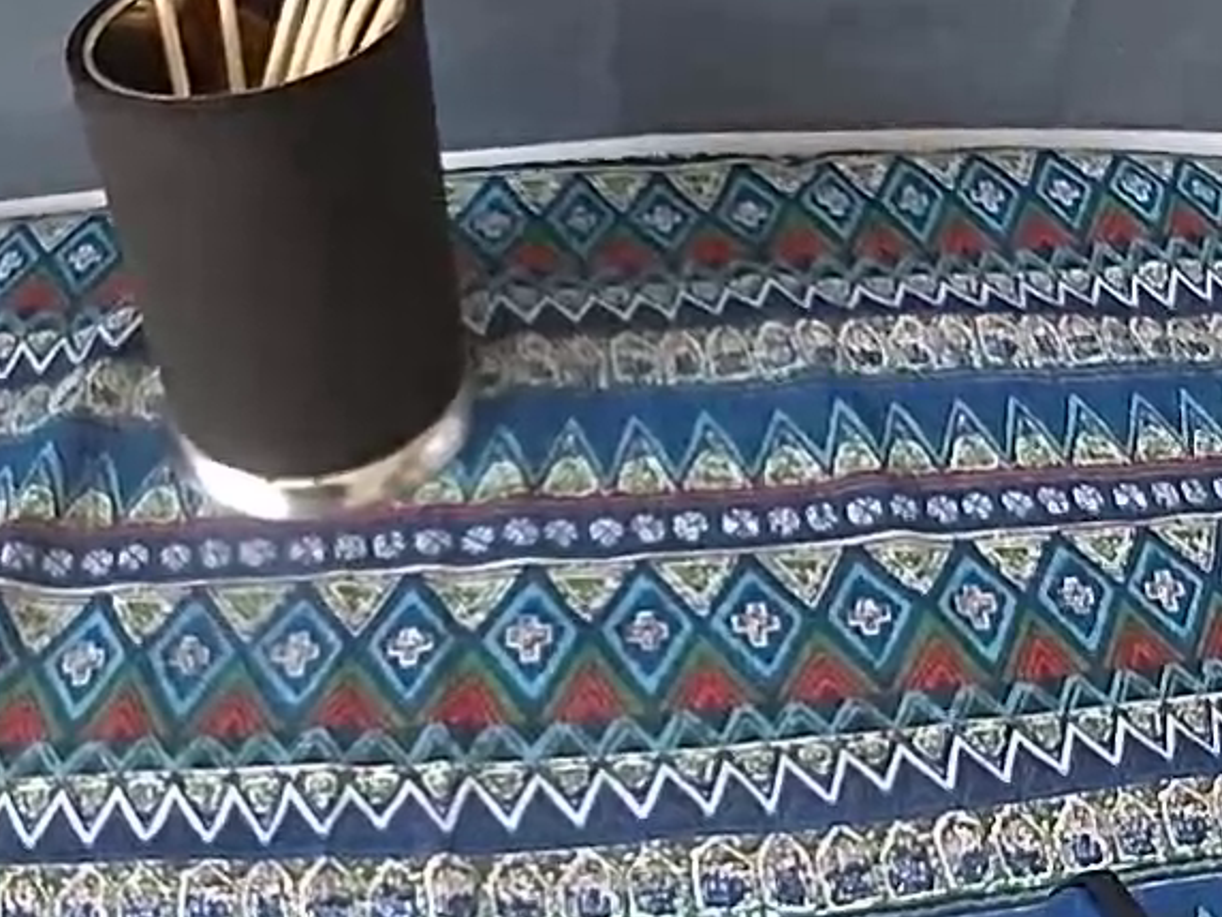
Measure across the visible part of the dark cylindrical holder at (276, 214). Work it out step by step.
True size: about 10.1 cm
Opposite edges: (122, 251), (444, 208)
Size in pixels = sqrt((444 - 122)^2 + (251 - 208)^2) = 325 px
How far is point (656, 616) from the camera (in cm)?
41.7
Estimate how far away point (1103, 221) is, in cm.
52.2
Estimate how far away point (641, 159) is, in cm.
56.9
